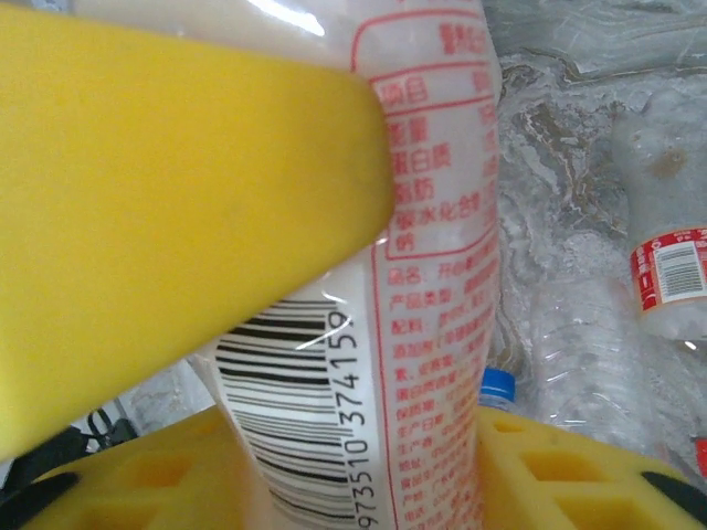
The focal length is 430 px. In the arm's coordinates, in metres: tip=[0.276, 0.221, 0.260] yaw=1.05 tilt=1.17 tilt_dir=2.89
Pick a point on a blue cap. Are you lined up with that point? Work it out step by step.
Blue cap: pixel (499, 383)
Going straight down, the gripper lands at: (579, 528)
Error right in the picture: about -0.017 m
Error up in the picture: about 0.079 m
Picture right, in the arm's axes = (cos(yaw), sin(yaw)) = (cos(1.05), sin(1.05)) = (0.498, 0.867)
Picture up, in the arm's axes = (-sin(yaw), cos(yaw)) = (-0.867, 0.498)
Move = error right * picture right + error up * picture up = -0.017 * (0.498, 0.867) + 0.079 * (-0.867, 0.498) = (-0.077, 0.025) m
Target = tip + move = (0.276, 0.221) + (-0.077, 0.025) = (0.199, 0.246) m
Distance to move = sqrt((-0.077)^2 + 0.025^2) = 0.081 m
Lined up (within 0.02 m)? 0.081 >= 0.02, so no
